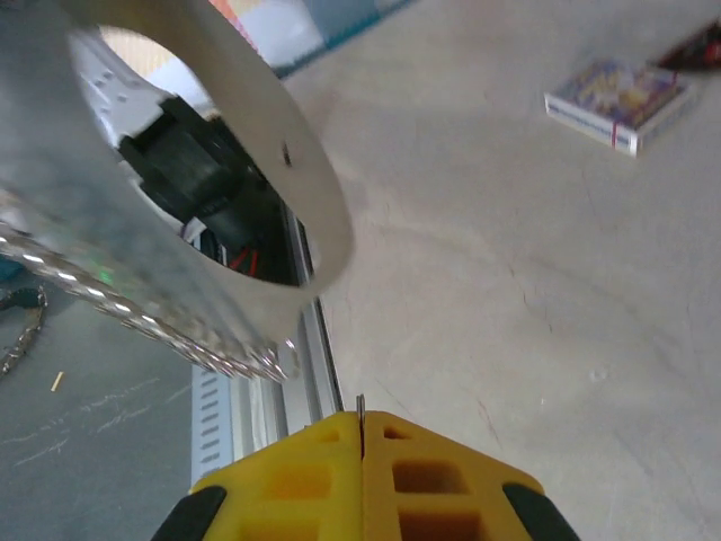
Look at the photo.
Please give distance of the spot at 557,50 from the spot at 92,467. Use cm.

57.5

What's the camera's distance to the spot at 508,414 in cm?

27.4

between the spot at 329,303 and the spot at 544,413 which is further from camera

spot at 329,303

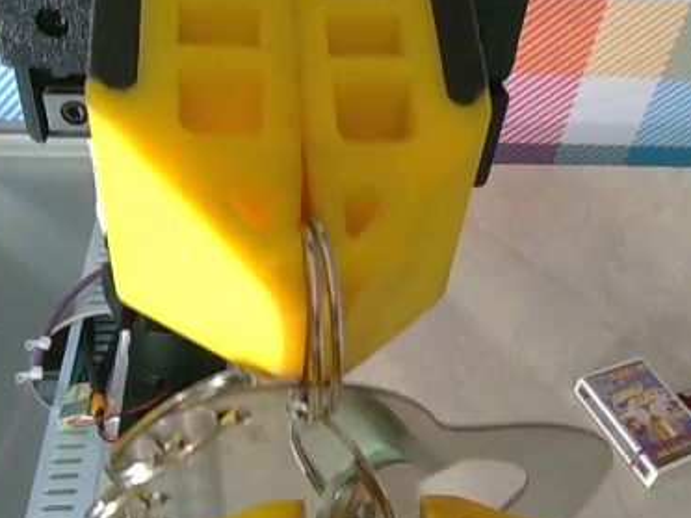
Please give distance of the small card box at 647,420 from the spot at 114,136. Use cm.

50.8

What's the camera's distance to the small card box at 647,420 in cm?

51.2

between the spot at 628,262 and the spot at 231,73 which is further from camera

spot at 628,262

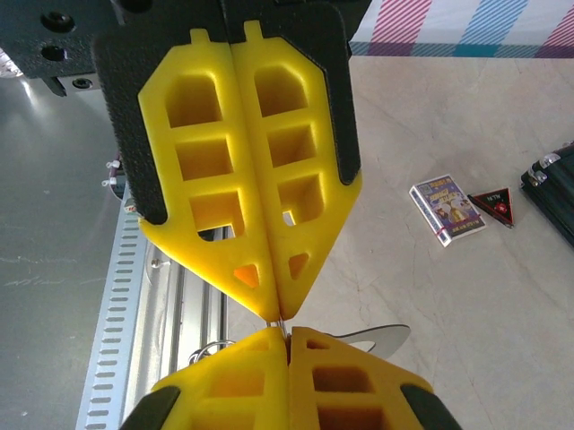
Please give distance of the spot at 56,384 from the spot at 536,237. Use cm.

58.0

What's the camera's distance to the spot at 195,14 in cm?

7.1

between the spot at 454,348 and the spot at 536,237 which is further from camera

spot at 536,237

